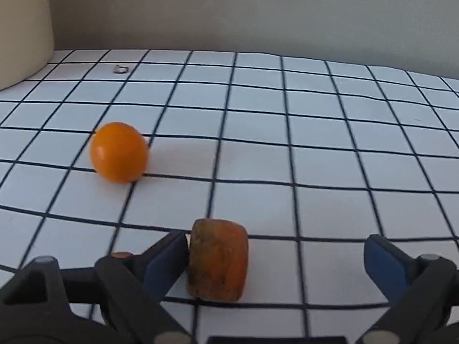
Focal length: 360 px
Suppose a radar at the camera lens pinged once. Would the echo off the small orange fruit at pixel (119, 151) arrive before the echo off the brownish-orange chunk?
no
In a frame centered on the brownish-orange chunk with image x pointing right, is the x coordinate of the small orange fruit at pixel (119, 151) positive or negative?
negative
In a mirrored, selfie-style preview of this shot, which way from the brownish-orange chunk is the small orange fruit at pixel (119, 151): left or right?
right
